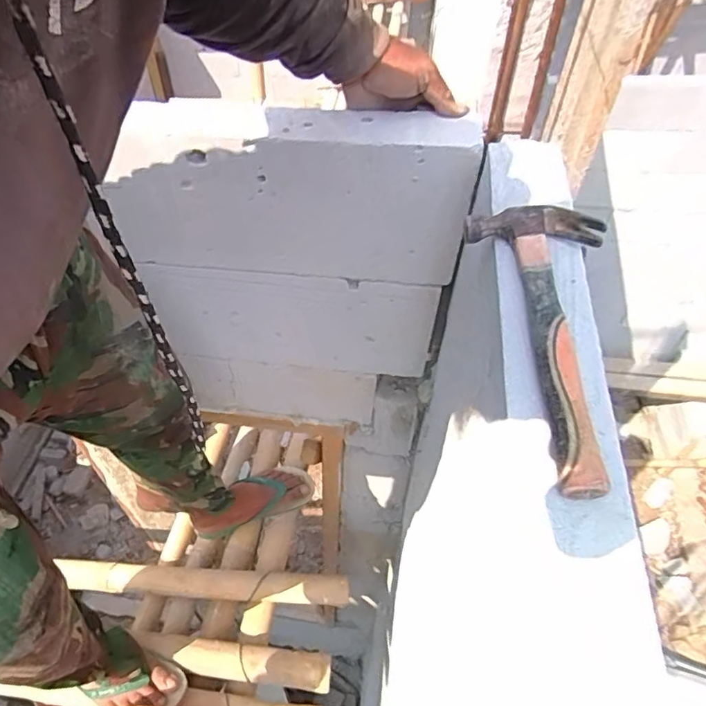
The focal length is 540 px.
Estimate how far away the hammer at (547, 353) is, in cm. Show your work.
Opposite edges: (558, 206), (562, 495)
Physical size across the line of sight ≈ 21.6 cm
Size in the image = √((562 − 558)² + (495 − 206)²) = 289 px
Distance = focal length × physical size / size in the image = 540 × 21.6 / 289 = 40.4 cm
